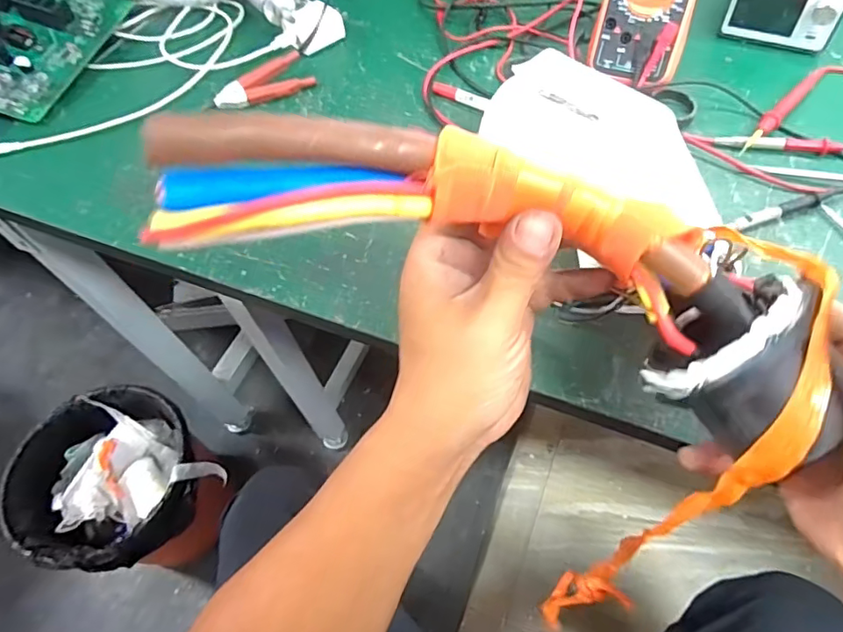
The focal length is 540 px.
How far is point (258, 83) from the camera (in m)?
0.49
